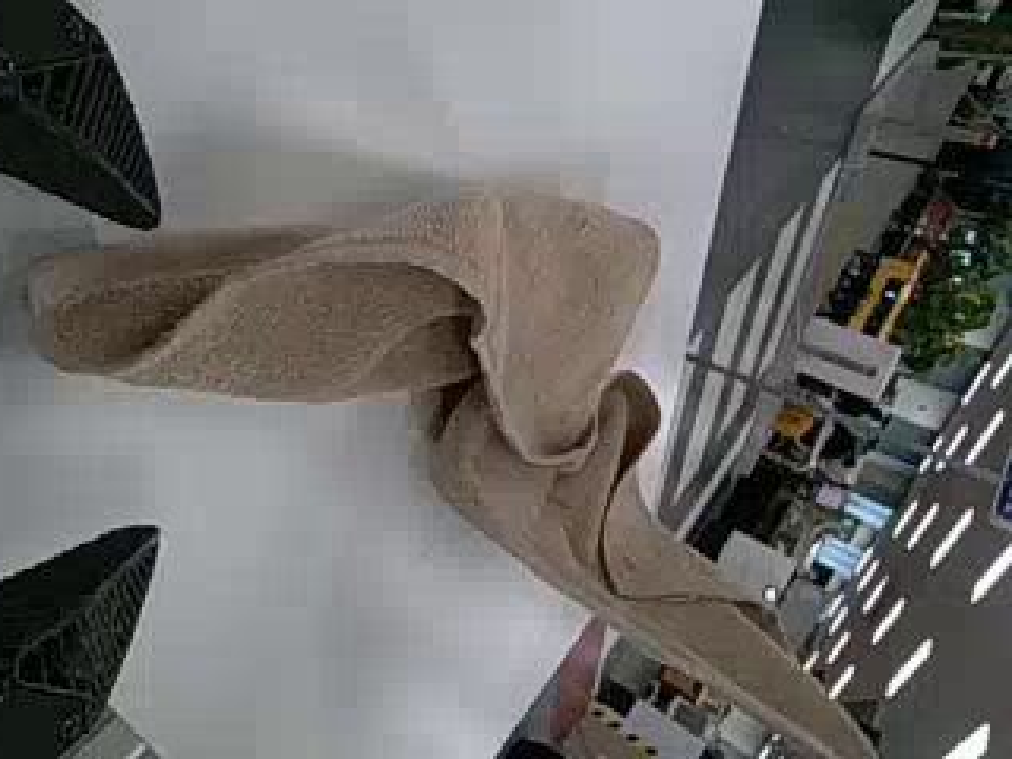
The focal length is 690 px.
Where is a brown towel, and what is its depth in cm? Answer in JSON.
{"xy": [305, 327], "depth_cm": 23.3}
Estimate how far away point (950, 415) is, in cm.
982.9
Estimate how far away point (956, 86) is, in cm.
769.1
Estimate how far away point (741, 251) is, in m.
4.152
